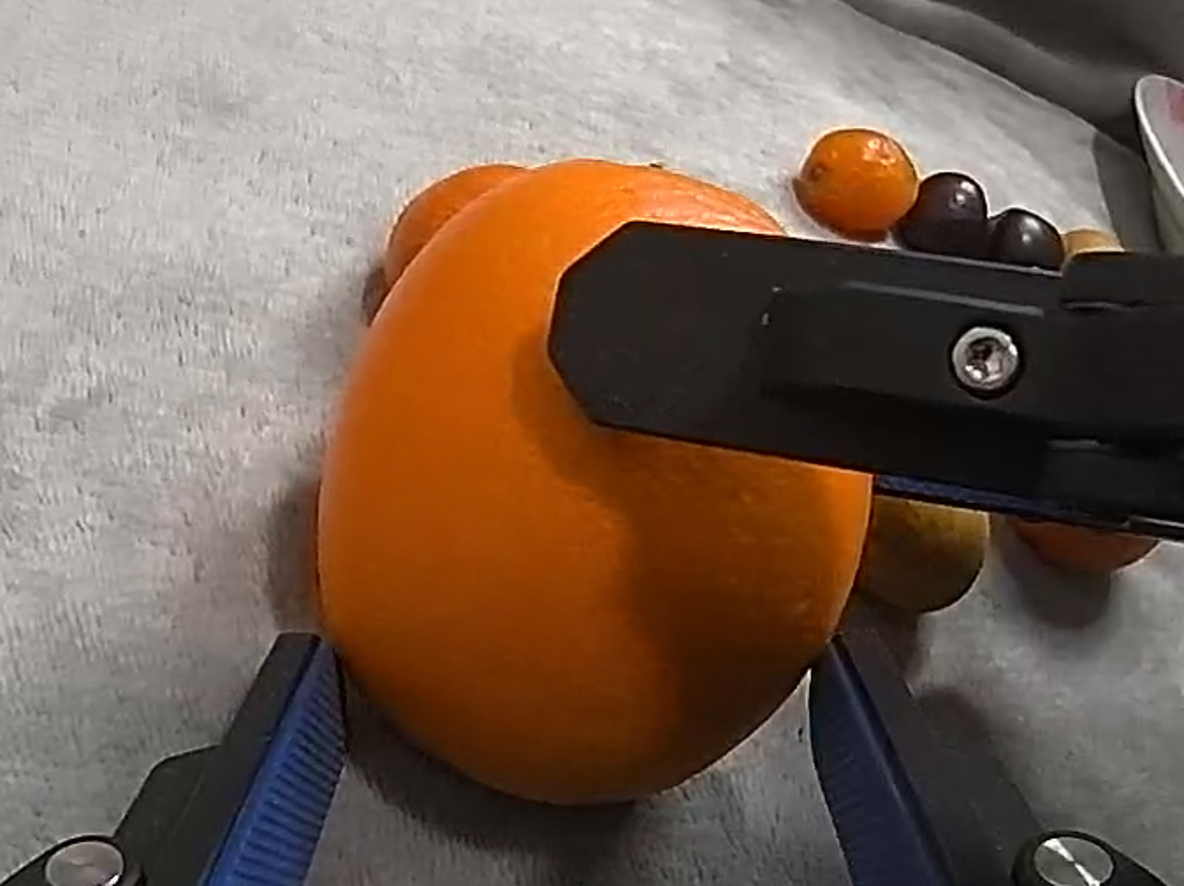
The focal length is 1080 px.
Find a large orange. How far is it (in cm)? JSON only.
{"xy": [576, 609], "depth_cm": 10.1}
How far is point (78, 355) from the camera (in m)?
0.138
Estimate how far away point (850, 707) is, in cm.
10.3
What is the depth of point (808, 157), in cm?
24.7
